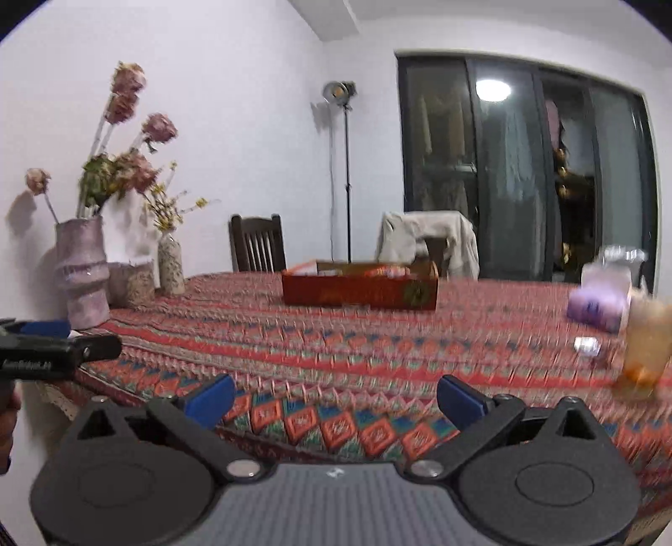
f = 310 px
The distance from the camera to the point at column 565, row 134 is 82.0 inches.
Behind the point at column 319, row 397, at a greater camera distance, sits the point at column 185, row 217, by 26.2 inches.
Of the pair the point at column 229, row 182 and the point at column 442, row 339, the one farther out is the point at column 229, row 182.
